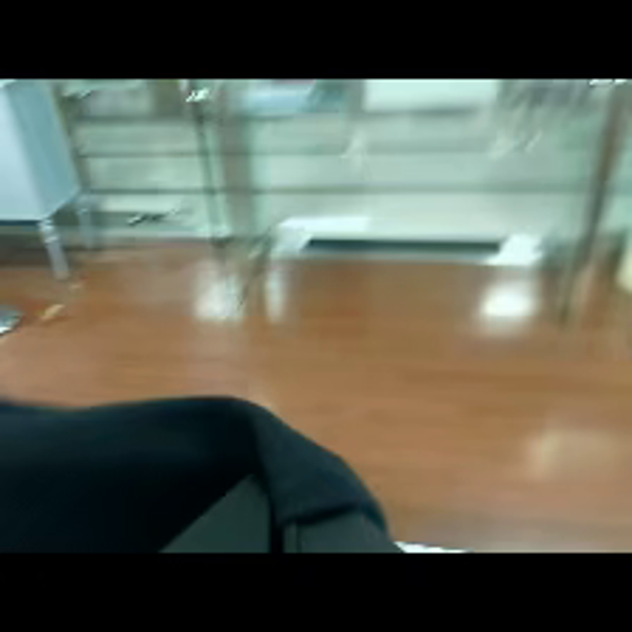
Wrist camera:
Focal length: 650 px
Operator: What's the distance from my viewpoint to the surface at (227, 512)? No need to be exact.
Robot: 15 centimetres.
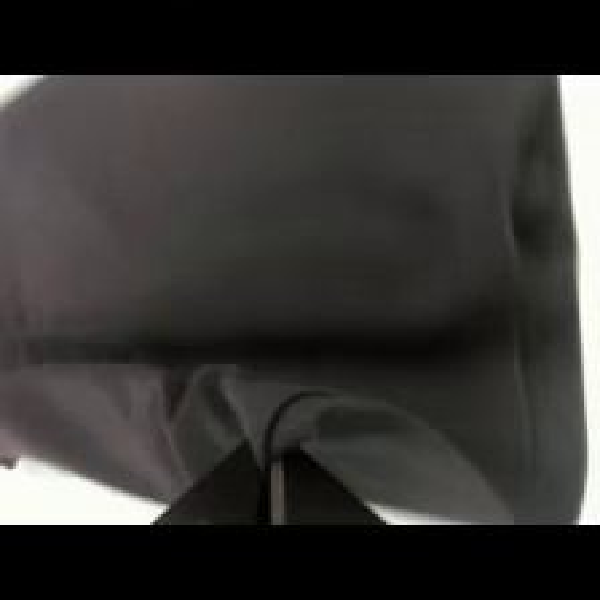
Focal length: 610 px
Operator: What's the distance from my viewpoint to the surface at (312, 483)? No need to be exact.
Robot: 15 centimetres.
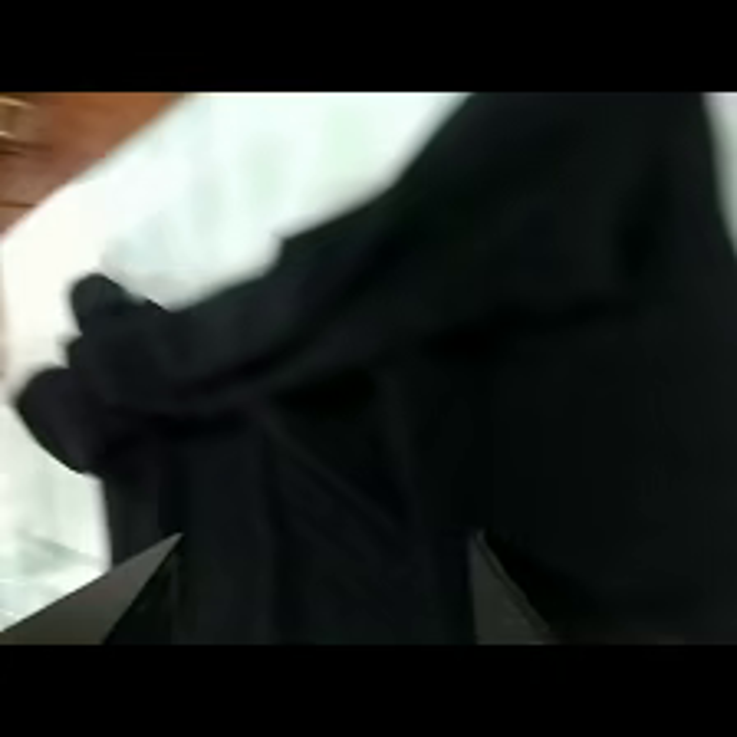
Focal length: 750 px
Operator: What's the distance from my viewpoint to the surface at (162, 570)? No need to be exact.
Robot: 17 centimetres.
